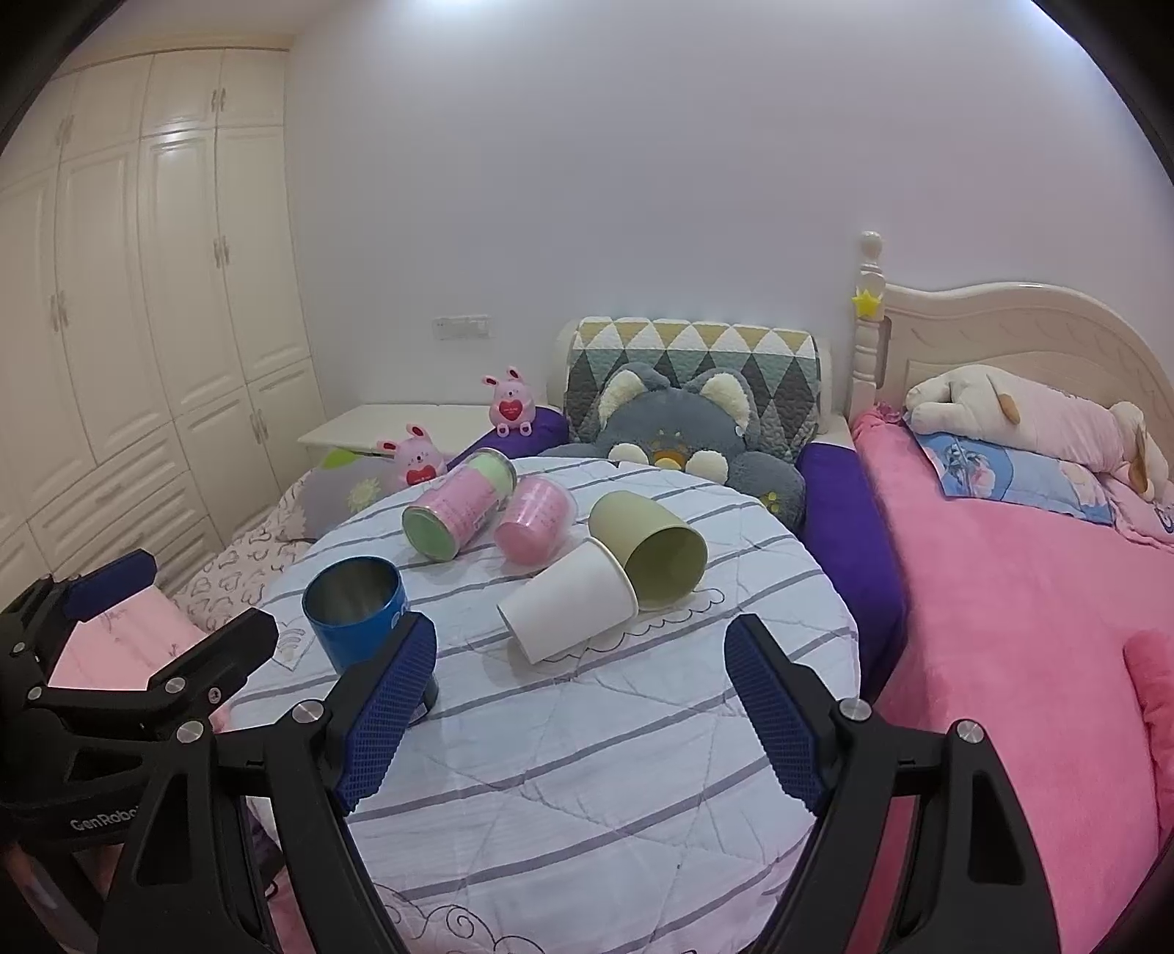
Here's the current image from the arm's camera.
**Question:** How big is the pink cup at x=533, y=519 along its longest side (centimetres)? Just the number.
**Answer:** 8.7

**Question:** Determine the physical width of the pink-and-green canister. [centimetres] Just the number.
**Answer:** 6.4

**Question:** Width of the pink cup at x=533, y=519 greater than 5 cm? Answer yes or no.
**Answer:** Yes

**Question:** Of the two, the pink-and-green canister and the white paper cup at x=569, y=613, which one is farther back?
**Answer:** pink-and-green canister

